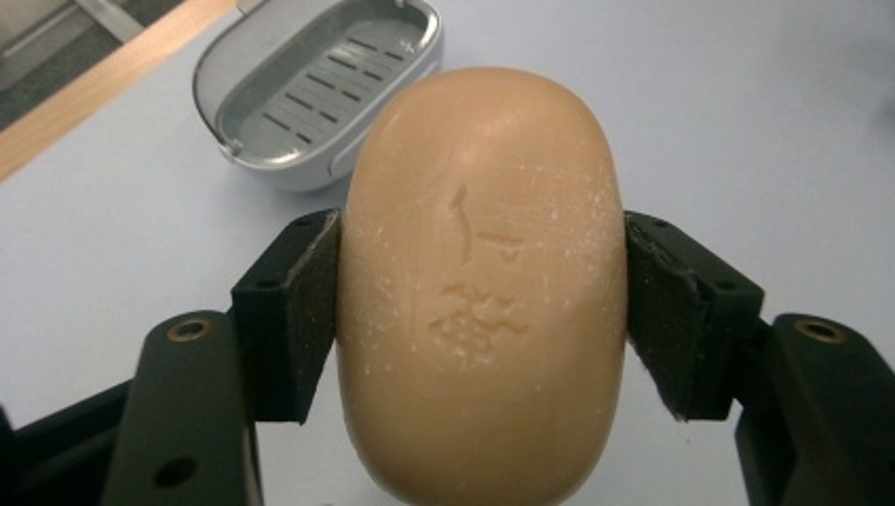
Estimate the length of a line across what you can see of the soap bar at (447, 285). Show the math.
Actual span ≈ 5.8 cm
Opposite edges: (338, 285), (625, 285)
Span in the image = 625 - 338 = 287 px
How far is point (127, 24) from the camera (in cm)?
126.8
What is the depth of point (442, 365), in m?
0.08
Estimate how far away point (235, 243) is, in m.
0.25
